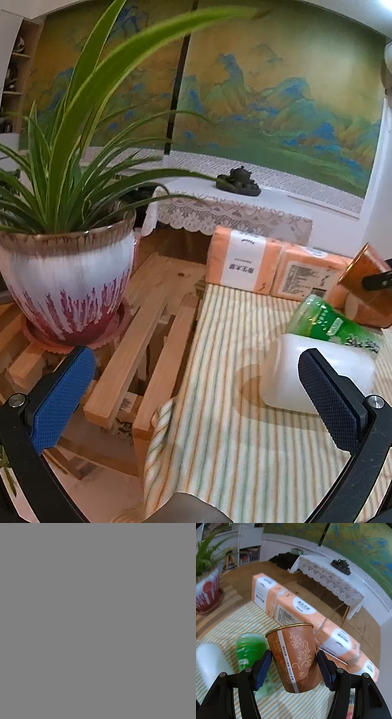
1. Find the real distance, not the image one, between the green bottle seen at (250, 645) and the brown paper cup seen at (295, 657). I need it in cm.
About 8.8 centimeters
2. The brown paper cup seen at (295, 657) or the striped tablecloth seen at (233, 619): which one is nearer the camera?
The brown paper cup
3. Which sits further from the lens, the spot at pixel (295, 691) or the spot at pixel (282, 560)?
The spot at pixel (282, 560)
